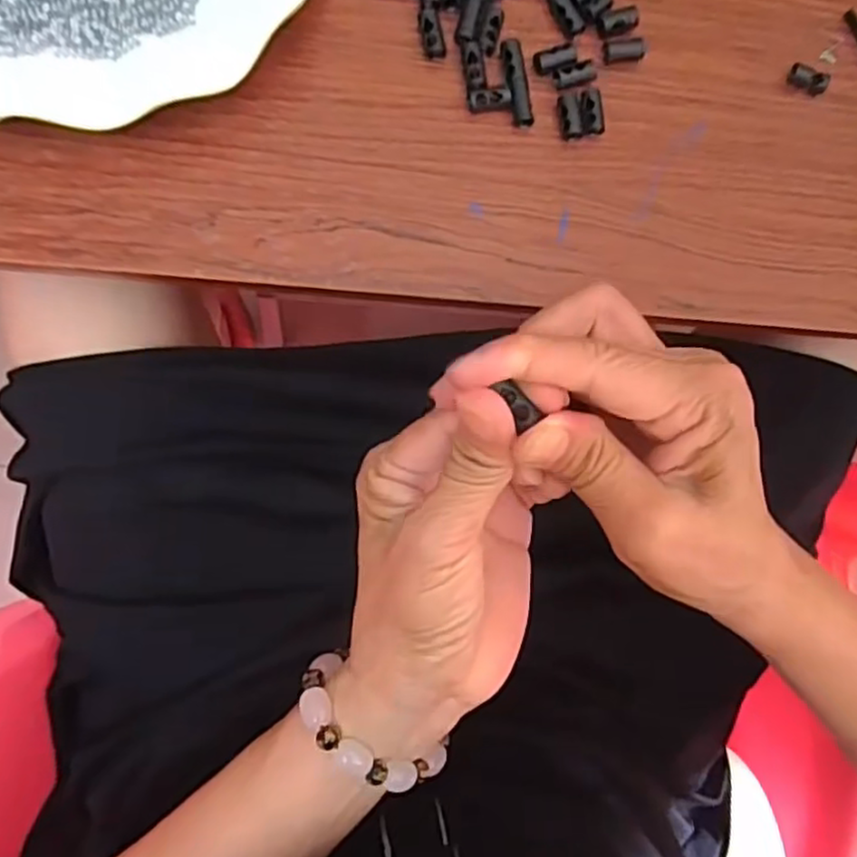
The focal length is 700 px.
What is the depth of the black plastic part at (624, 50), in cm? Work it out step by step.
Opposite edges: (602, 52), (646, 48)
Physical span ≈ 2.0 cm
Apparent span = √((646 - 602)² + (52 - 48)²) = 44 px
Distance = focal length · physical span / apparent span = 700 · 2.0 / 44 = 31.8 cm
